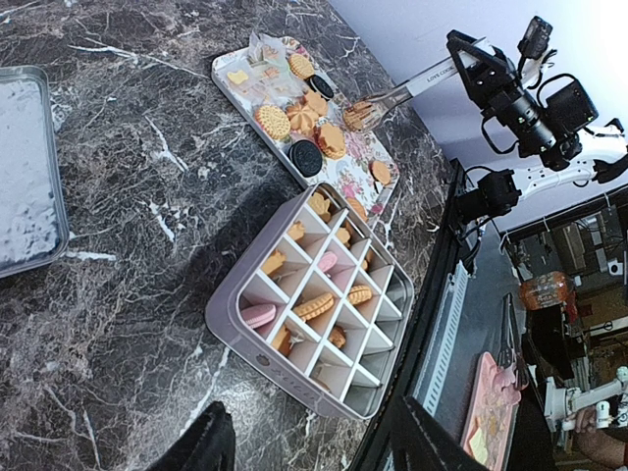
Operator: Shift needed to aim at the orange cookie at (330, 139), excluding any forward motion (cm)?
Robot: Right by 2.7 centimetres / up by 3.0 centimetres
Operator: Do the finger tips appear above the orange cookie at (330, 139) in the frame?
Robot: No
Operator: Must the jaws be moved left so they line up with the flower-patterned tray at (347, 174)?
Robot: No
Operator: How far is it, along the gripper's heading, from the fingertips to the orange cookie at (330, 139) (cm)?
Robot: Approx. 37.4 centimetres
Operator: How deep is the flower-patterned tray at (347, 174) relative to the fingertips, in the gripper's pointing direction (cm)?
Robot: Approx. 40.0 centimetres
